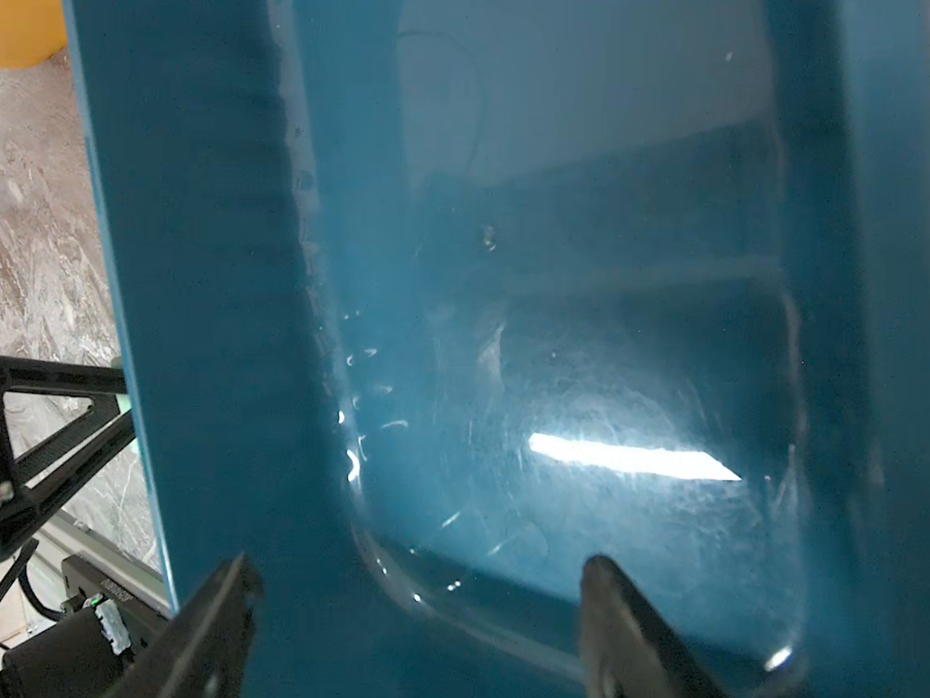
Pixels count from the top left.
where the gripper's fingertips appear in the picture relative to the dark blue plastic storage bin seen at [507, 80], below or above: below
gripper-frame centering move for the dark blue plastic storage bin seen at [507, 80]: right: 0.020 m, up: 0.068 m
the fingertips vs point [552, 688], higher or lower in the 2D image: higher
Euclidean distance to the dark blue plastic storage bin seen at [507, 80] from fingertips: 0.109 m
